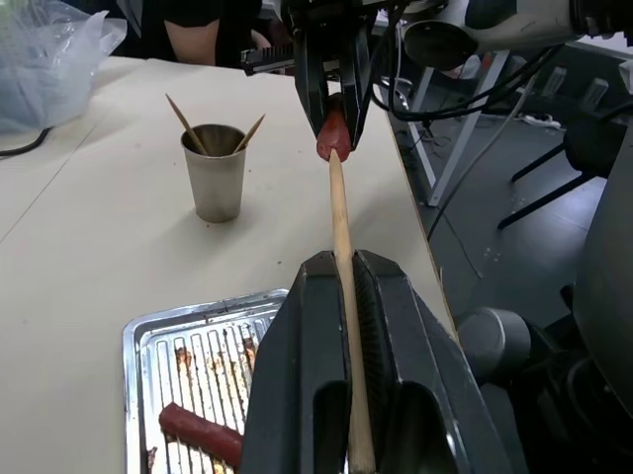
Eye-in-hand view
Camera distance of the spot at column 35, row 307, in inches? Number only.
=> 11.9
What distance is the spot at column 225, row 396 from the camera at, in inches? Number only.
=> 10.3
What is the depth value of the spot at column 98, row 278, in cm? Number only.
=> 32.9
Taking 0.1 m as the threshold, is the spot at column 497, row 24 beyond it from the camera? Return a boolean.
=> true
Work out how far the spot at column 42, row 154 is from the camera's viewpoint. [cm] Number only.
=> 45.8
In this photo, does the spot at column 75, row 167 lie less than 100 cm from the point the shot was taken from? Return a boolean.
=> true
